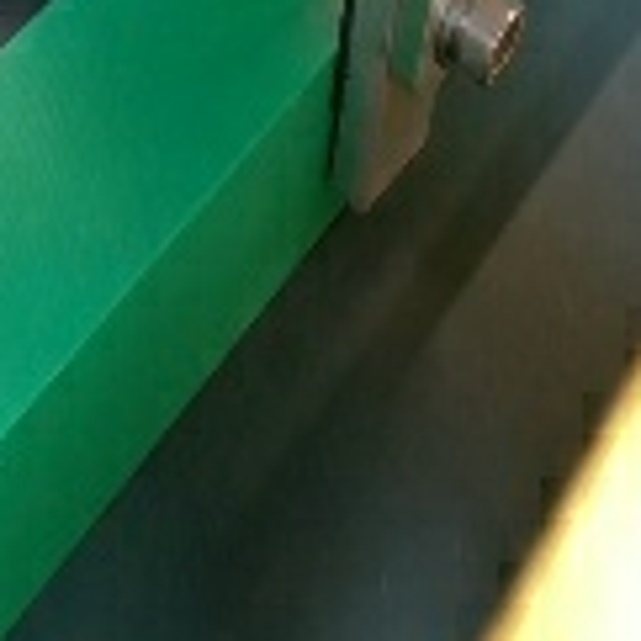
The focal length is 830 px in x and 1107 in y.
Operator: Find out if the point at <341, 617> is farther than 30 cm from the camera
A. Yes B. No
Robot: B. No
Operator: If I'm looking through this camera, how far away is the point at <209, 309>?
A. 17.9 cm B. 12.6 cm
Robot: B. 12.6 cm
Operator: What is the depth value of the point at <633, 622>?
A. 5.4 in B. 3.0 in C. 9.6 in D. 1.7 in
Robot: B. 3.0 in
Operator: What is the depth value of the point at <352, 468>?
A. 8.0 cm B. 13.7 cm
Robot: B. 13.7 cm
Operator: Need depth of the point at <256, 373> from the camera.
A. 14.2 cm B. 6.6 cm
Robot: A. 14.2 cm
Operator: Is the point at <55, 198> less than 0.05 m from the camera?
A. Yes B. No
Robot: B. No
